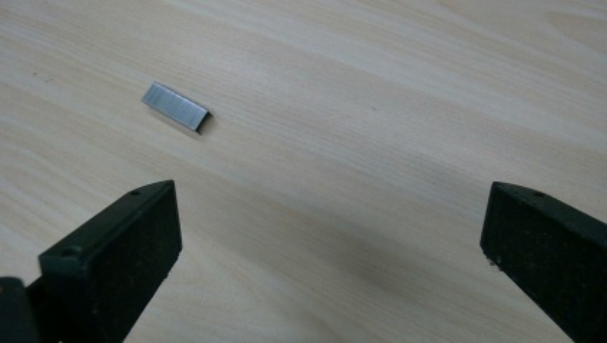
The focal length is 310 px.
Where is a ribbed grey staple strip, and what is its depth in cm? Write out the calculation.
Pixel: (163, 99)
Opposite edges: (170, 116), (181, 96)
Size in pixels = √((181 - 170)² + (116 - 96)²) = 23 px
True size ≈ 1.2 cm
Depth = focal length × true size / size in pixels = 310 × 1.2 / 23 = 16.2 cm
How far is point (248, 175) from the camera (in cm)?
15.5
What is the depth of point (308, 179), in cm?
15.2
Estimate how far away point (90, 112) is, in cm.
17.0
